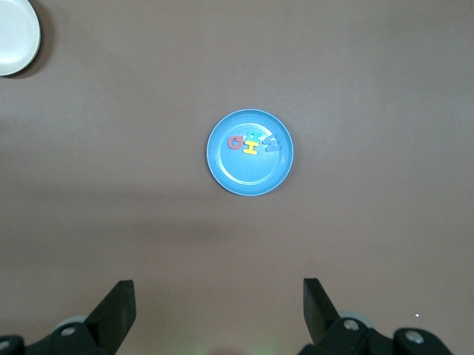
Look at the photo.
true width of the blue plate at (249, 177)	20.0 centimetres
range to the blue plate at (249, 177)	67.6 centimetres
